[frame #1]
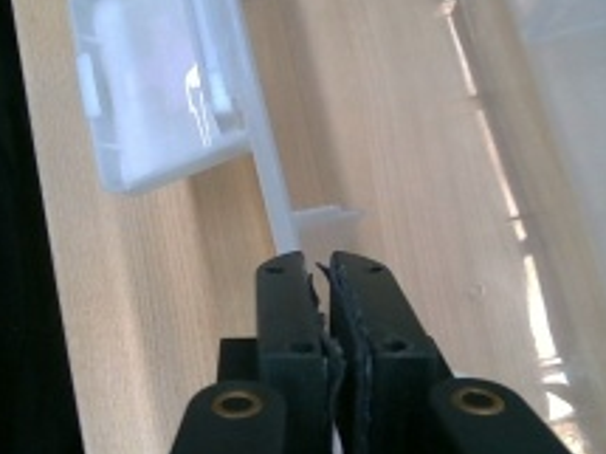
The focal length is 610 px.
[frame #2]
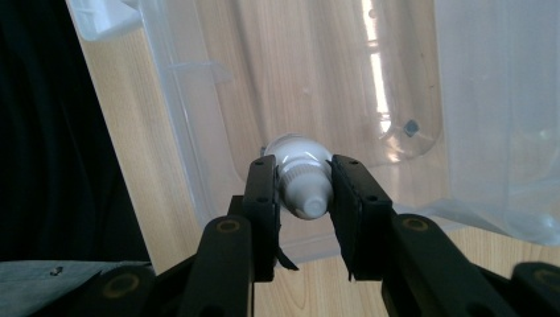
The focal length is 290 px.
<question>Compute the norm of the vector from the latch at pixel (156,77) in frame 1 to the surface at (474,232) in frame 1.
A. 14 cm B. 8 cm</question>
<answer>A. 14 cm</answer>
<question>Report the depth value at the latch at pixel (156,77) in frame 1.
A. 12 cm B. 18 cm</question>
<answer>B. 18 cm</answer>
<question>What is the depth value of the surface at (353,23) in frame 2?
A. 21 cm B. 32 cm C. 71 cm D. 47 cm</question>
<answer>A. 21 cm</answer>
